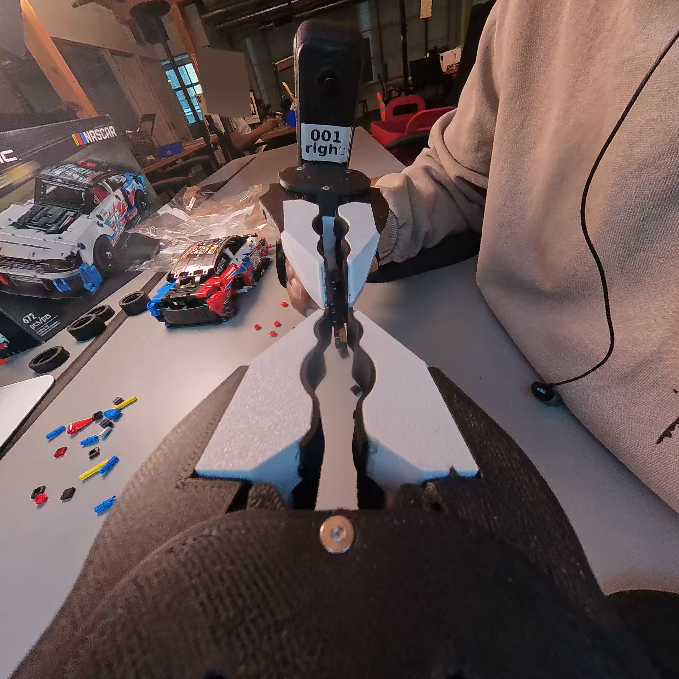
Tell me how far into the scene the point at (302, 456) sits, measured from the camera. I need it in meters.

Around 0.069 metres.

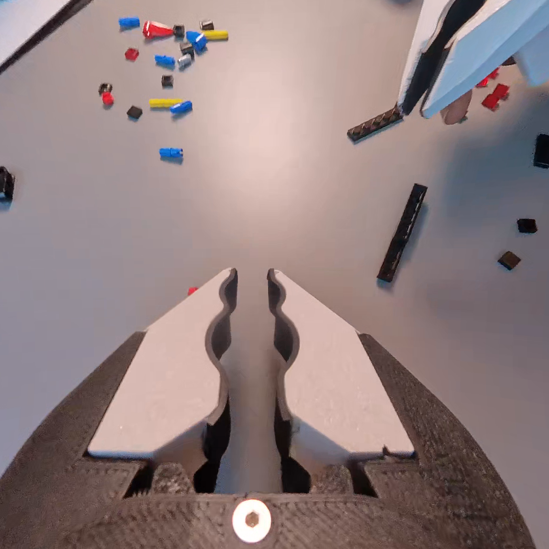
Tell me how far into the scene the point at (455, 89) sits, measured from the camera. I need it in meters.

Around 0.144 metres.

